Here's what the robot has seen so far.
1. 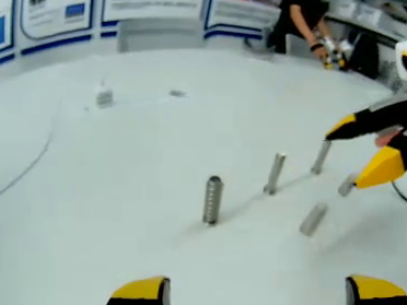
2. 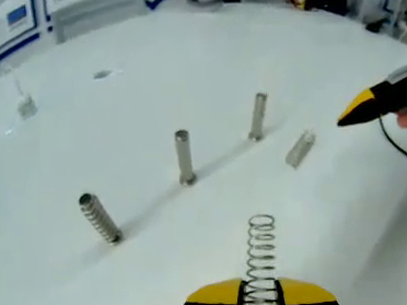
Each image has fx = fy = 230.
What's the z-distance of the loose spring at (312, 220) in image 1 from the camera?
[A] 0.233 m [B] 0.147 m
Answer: [A] 0.233 m
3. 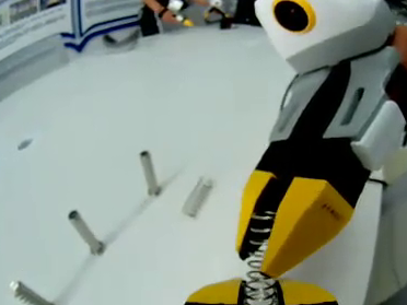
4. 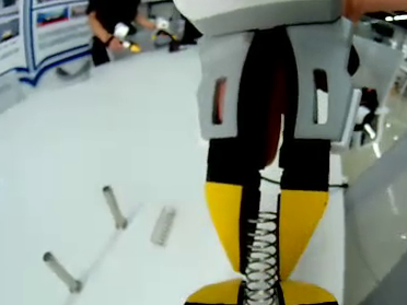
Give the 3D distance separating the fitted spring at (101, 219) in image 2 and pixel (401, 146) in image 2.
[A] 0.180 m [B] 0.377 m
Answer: [B] 0.377 m
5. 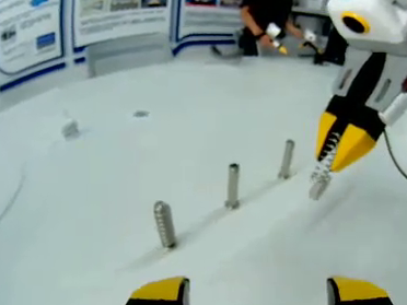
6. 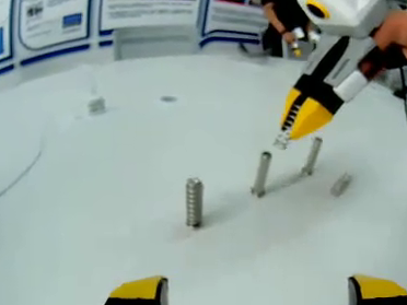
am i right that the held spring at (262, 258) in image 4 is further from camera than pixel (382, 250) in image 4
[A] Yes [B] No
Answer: [B] No
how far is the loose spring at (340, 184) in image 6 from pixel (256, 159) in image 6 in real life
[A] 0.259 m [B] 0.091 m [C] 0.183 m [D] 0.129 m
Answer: [D] 0.129 m
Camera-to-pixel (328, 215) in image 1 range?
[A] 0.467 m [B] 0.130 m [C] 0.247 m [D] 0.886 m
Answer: [C] 0.247 m
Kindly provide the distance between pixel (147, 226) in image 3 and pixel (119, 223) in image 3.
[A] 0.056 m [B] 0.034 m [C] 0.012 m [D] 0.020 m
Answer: [B] 0.034 m
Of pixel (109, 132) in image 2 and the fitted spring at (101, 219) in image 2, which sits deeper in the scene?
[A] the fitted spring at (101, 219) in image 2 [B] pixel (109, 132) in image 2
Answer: [B] pixel (109, 132) in image 2
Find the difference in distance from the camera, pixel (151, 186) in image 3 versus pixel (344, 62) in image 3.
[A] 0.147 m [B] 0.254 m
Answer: [A] 0.147 m
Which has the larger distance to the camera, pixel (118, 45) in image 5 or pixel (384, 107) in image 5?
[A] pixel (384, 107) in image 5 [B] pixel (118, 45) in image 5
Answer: [B] pixel (118, 45) in image 5
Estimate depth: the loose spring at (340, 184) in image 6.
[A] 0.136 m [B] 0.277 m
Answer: [B] 0.277 m
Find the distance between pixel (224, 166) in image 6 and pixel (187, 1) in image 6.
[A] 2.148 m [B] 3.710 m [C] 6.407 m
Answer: [A] 2.148 m
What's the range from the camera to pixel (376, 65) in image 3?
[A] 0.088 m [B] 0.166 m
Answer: [A] 0.088 m
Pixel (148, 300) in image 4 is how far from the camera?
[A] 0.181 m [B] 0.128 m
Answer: [A] 0.181 m
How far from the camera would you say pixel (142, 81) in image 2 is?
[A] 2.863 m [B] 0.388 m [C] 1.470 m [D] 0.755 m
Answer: [B] 0.388 m
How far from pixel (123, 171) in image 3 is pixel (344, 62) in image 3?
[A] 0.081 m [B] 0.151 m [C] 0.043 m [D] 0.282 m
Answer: [D] 0.282 m
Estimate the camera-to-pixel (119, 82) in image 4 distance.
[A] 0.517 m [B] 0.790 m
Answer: [B] 0.790 m
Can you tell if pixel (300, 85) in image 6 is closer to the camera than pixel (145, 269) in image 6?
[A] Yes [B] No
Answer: [B] No
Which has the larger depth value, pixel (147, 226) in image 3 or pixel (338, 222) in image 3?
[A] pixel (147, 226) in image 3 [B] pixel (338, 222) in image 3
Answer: [A] pixel (147, 226) in image 3
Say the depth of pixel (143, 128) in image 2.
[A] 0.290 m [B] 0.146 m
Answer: [A] 0.290 m
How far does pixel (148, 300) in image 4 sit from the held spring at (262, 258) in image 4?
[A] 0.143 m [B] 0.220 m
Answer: [A] 0.143 m
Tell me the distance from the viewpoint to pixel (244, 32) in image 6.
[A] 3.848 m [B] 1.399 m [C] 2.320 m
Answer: [C] 2.320 m
